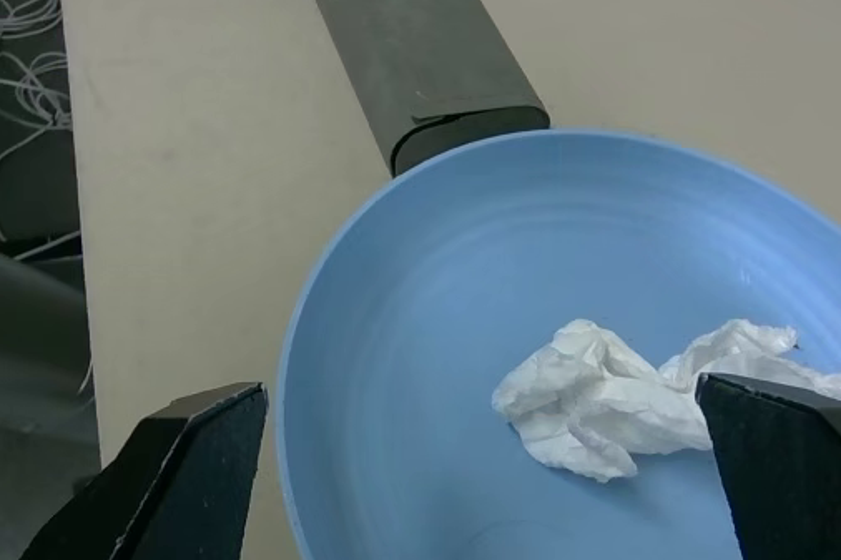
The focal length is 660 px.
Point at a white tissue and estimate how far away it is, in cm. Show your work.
Pixel: (587, 404)
Edges: (514, 426), (796, 336)
Size in the image = sqrt((796 - 514)^2 + (426 - 336)^2) = 296 px
Actual size: about 6.9 cm
Depth = focal length * actual size / size in the image = 660 * 6.9 / 296 = 15.4 cm
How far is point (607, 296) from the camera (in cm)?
20.2
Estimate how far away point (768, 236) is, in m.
0.204
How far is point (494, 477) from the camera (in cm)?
16.8
